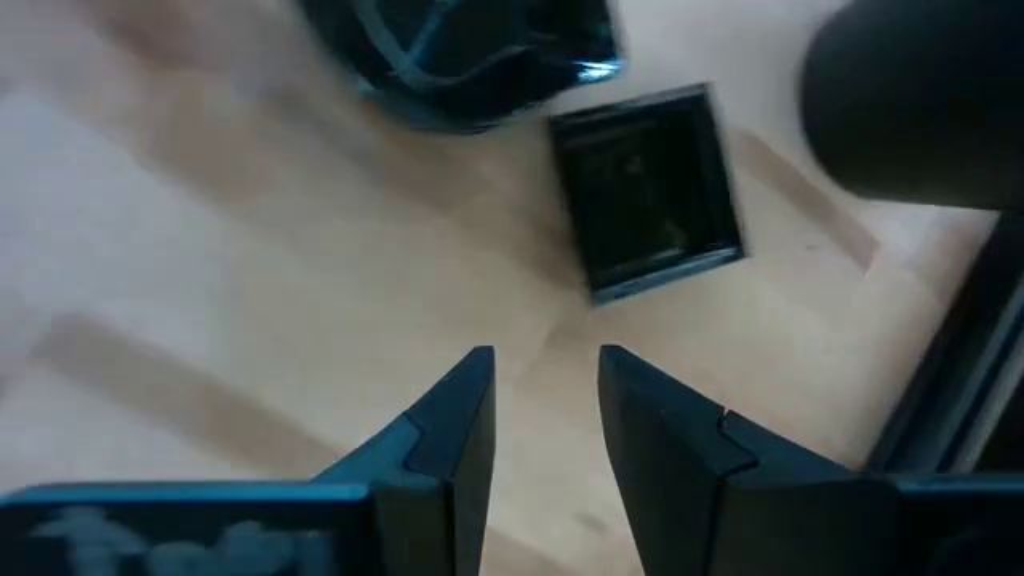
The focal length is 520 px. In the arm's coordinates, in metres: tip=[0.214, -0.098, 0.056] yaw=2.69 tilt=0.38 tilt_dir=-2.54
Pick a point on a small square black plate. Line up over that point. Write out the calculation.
Small square black plate: at (637, 149)
Where the gripper would land: (500, 333)
Offset right in the image ≈ 0.049 m
Offset up in the image ≈ 0.064 m
Image right, in the arm's axes = (cos(yaw), sin(yaw)) = (cos(2.69), sin(2.69)) = (-0.900, 0.436)
Image up, in the arm's axes = (-sin(yaw), cos(yaw)) = (-0.436, -0.900)
Move = offset right × image right + offset up × image up = 0.049 × (-0.900, 0.436) + 0.064 × (-0.436, -0.900) = (-0.072, -0.036) m
Goal = tip + move = (0.214, -0.098) + (-0.072, -0.036) = (0.142, -0.134) m
Length of the move = √((-0.072)² + (-0.036)²) = 0.080 m
Lined up to begin with (within 0.02 m)? 0.080 ≥ 0.02, so no
